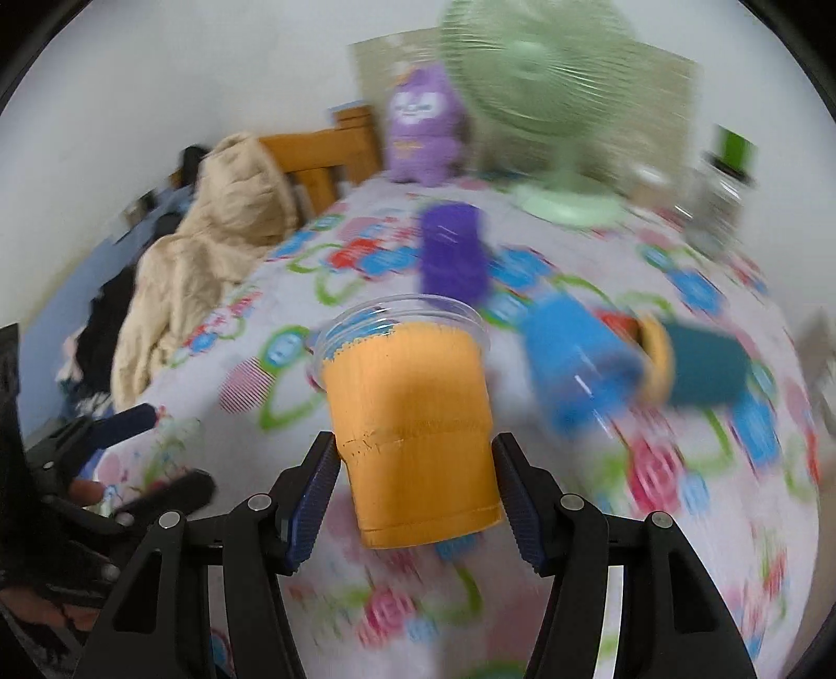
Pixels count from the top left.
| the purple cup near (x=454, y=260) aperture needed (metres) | 0.052 |
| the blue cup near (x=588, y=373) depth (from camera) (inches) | 5.8 |
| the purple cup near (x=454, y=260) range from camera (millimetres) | 238 |
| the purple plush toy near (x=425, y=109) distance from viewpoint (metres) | 0.388 |
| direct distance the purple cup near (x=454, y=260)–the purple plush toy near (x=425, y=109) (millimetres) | 344 |
